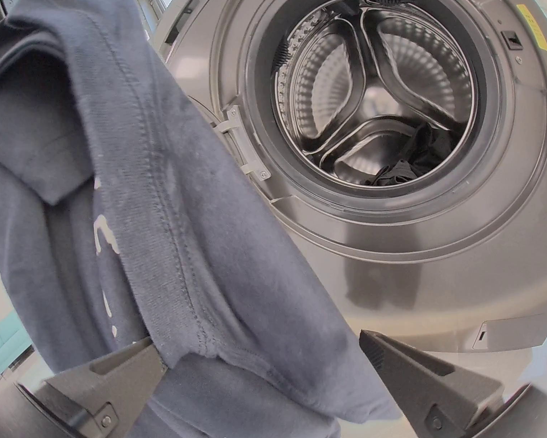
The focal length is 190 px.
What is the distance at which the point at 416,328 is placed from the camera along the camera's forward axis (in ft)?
0.805

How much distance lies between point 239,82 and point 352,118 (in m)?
0.303

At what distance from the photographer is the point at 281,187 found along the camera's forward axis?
30.4 cm

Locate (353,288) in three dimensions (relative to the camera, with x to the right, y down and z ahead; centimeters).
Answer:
(14.1, 11.9, 29.6)

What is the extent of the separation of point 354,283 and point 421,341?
7.36 inches

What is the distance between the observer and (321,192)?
0.269 m

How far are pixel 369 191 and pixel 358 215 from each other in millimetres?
54

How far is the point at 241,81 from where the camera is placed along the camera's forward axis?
0.259 m

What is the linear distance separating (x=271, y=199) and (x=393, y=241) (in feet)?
0.669

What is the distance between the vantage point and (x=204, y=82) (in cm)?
28.9

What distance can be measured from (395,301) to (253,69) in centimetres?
41.4

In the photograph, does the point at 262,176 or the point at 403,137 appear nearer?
the point at 262,176

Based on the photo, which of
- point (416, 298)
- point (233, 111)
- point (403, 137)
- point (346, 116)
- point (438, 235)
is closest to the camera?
point (438, 235)

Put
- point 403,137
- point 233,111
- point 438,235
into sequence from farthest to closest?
point 403,137 > point 233,111 > point 438,235

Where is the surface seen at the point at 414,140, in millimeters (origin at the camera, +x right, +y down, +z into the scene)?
(267, -154, 293)

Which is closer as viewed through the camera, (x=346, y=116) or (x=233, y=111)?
(x=233, y=111)

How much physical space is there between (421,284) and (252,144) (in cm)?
33.8

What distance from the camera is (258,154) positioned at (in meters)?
0.301

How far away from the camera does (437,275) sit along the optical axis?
0.199 metres

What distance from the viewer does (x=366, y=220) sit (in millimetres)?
241

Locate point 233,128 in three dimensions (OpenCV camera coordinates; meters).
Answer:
(-0.064, -0.149, 0.289)

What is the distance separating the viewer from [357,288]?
0.292 meters

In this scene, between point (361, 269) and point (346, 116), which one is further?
point (346, 116)
